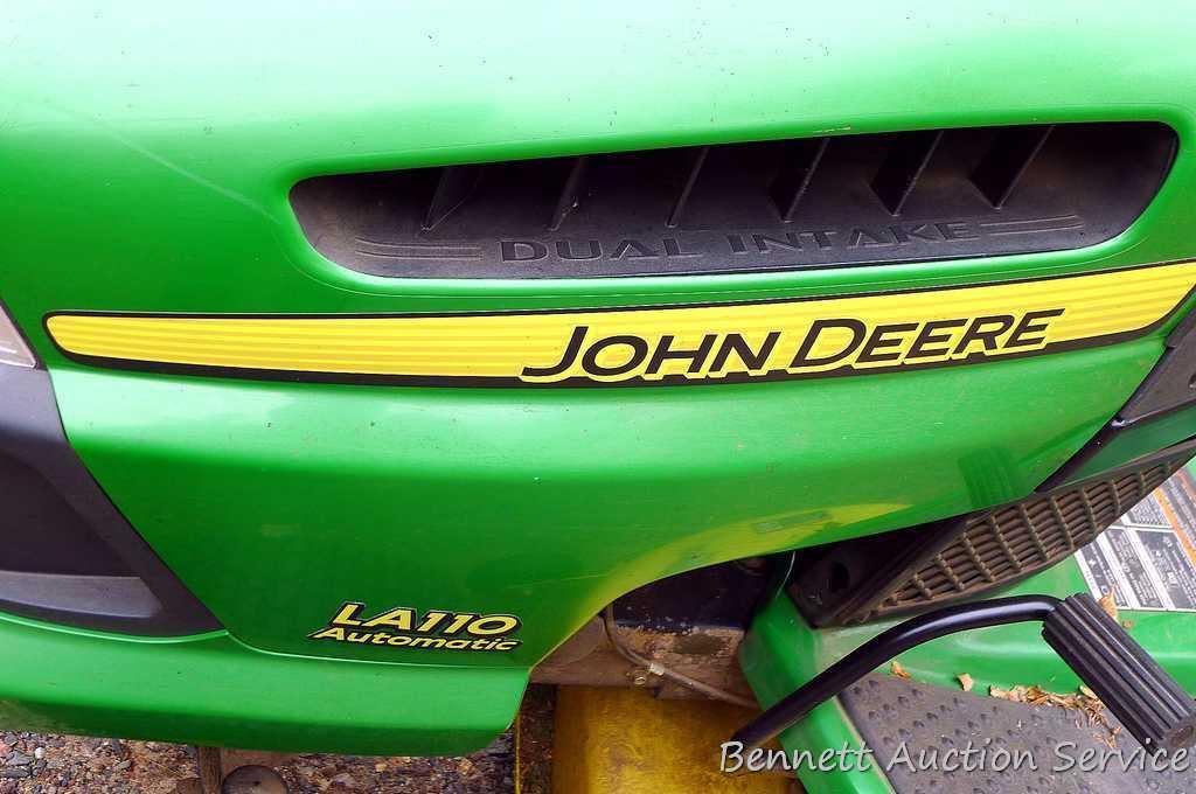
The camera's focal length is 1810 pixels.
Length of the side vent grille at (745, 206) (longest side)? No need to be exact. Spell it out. Forty-two centimetres
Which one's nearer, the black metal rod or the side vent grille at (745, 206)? The side vent grille
